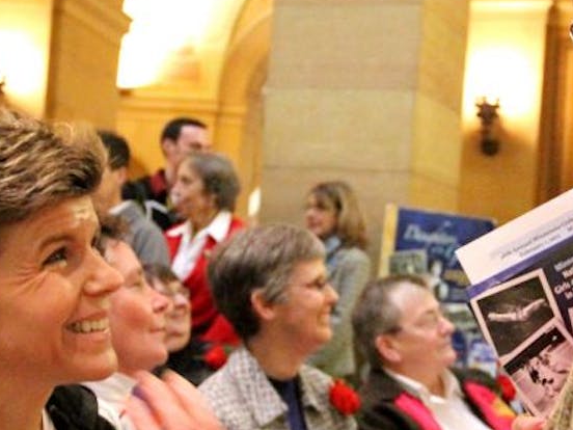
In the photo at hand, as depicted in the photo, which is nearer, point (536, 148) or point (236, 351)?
point (236, 351)

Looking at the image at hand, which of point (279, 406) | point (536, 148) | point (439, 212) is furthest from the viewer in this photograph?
point (536, 148)

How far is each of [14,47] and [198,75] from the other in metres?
5.80

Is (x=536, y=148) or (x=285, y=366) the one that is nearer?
(x=285, y=366)

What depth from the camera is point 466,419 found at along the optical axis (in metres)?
3.63

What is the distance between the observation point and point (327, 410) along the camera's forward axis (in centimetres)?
308

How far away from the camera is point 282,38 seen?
6261 mm

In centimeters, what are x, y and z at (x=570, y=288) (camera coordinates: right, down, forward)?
(37, 9, 144)

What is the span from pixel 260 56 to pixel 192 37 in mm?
1534

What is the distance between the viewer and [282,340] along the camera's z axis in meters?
3.08

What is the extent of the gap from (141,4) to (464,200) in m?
7.42

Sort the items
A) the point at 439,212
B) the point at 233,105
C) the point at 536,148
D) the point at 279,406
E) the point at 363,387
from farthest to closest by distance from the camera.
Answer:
1. the point at 233,105
2. the point at 536,148
3. the point at 439,212
4. the point at 363,387
5. the point at 279,406

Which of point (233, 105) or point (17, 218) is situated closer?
point (17, 218)

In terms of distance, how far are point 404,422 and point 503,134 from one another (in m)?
6.96

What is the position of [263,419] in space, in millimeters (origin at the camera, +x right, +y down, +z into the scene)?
(-59, 517, 2860)

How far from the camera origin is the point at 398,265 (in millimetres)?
5630

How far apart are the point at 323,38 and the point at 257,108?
12973 millimetres

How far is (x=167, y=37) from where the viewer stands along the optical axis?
54.9 ft

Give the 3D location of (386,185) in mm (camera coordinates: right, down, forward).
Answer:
(530, -155, 5985)

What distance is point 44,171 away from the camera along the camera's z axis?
5.49 feet

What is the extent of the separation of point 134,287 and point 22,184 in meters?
1.32

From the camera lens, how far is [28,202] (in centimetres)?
165

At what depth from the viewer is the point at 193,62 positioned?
17110mm
